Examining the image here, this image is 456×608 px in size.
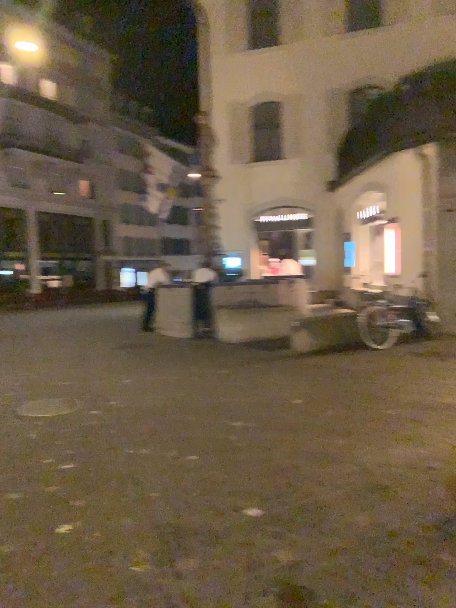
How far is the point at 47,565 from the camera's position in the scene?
2.67 metres

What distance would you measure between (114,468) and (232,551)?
4.90 feet

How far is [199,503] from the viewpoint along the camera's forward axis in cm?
327

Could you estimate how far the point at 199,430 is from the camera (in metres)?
4.63

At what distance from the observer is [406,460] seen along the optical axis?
12.0ft

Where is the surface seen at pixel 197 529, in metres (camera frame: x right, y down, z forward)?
(-0.18, 1.37, 2.97)

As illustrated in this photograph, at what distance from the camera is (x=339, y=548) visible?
2.68 metres

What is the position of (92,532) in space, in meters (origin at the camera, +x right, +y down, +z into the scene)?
(-0.79, 1.39, 2.99)

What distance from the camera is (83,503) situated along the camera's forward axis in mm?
3346

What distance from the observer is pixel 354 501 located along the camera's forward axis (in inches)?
124

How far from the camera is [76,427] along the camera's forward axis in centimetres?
490

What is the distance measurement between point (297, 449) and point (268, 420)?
703 mm

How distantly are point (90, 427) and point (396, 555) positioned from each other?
3.18 meters

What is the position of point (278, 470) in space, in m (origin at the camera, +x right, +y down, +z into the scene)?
(0.37, 1.26, 3.67)

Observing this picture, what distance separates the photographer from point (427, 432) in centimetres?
411
